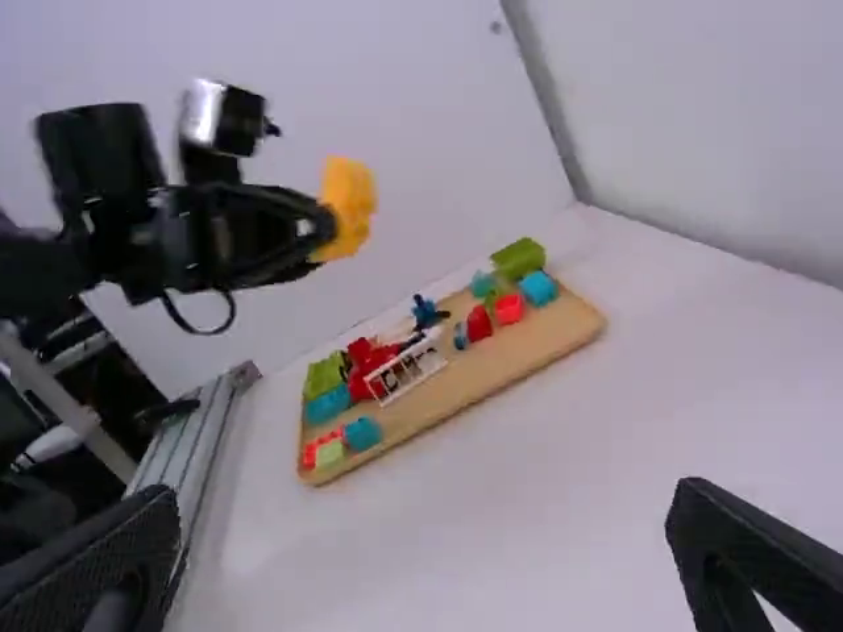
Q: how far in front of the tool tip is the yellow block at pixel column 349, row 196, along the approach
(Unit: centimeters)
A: 24.7 centimeters
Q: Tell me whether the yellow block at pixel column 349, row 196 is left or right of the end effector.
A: left
